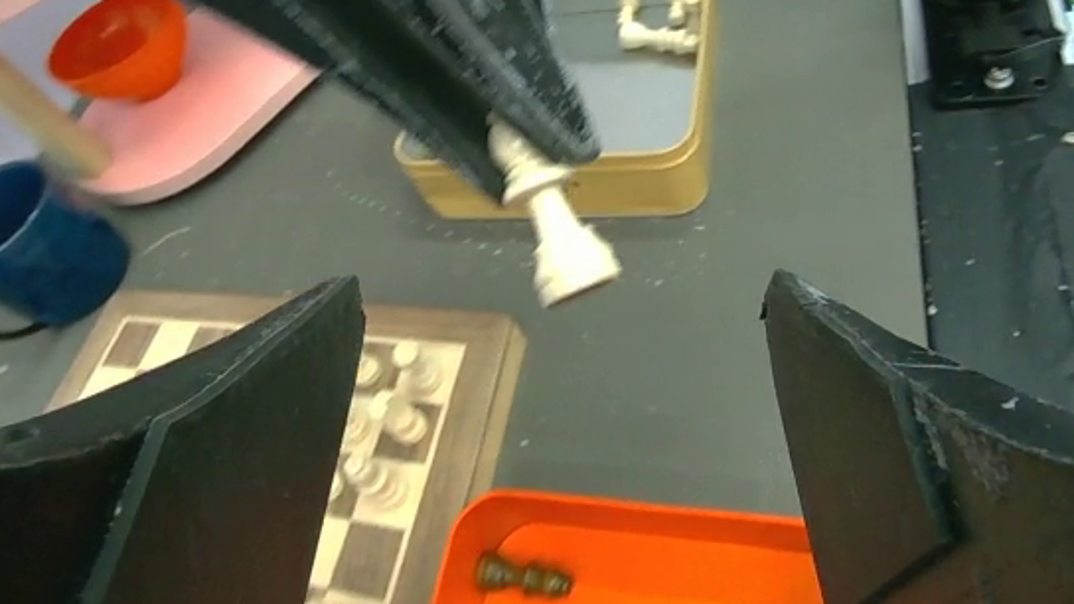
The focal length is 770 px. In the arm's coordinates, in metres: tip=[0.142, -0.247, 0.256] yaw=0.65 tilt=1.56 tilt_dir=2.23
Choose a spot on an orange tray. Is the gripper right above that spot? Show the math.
Orange tray: at (678, 585)
Going straight down, the gripper lands at: (560, 296)
Offset right in the image ≈ -0.024 m (measured in the arm's xy plane; from this camera angle, the point appears right of the landing spot)
Offset up in the image ≈ 0.002 m
Image right, in the arm's axes = (cos(yaw), sin(yaw)) = (cos(0.65), sin(0.65)) = (0.796, 0.605)
Image up, in the arm's axes = (-sin(yaw), cos(yaw)) = (-0.605, 0.796)
Move = offset right · image right + offset up · image up = -0.024 · (0.796, 0.605) + 0.002 · (-0.605, 0.796) = (-0.020, -0.013) m
New position = tip + move = (0.142, -0.247) + (-0.020, -0.013) = (0.122, -0.260) m
Length of the move = √((-0.020)² + (-0.013)²) = 0.024 m
Lined up (within 0.02 m)? 0.024 ≥ 0.02, so no
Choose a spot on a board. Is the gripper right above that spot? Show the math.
Board: at (376, 561)
Going straight down, the gripper lands at: (560, 296)
Offset right in the image ≈ -0.157 m
Offset up in the image ≈ 0.014 m (measured in the arm's xy plane; from this camera angle, the point appears below the landing spot)
Image right, in the arm's axes = (cos(yaw), sin(yaw)) = (cos(0.65), sin(0.65)) = (0.796, 0.605)
Image up, in the arm's axes = (-sin(yaw), cos(yaw)) = (-0.605, 0.796)
Move = offset right · image right + offset up · image up = -0.157 · (0.796, 0.605) + 0.014 · (-0.605, 0.796) = (-0.133, -0.084) m
New position = tip + move = (0.142, -0.247) + (-0.133, -0.084) = (0.009, -0.331) m
Length of the move = √((-0.133)² + (-0.084)²) = 0.157 m
Lined up (within 0.02 m)? 0.157 ≥ 0.02, so no
